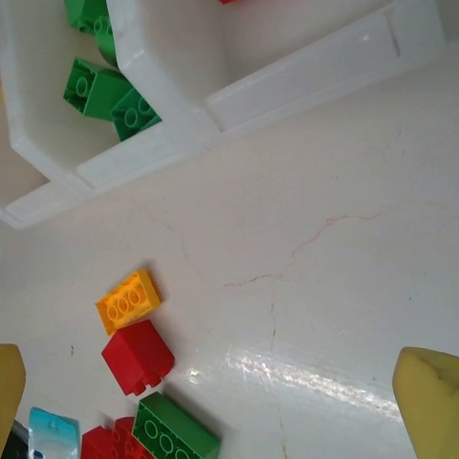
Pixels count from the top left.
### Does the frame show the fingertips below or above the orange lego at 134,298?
Below.

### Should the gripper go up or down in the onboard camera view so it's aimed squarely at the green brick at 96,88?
Up.

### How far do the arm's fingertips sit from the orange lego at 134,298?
20.9 cm.

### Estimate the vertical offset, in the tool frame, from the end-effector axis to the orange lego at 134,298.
Down 10.8 cm.

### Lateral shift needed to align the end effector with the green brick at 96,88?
Left 7.7 cm.

